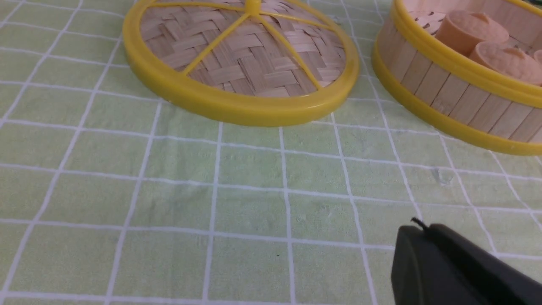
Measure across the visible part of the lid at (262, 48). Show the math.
Physical size ≈ 18.1 cm
Edge pixels: (149, 48), (343, 48)
Size in pixels = 343 - 149 = 194 px
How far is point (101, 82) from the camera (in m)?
0.291
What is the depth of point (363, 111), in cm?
34.0
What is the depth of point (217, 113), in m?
0.284
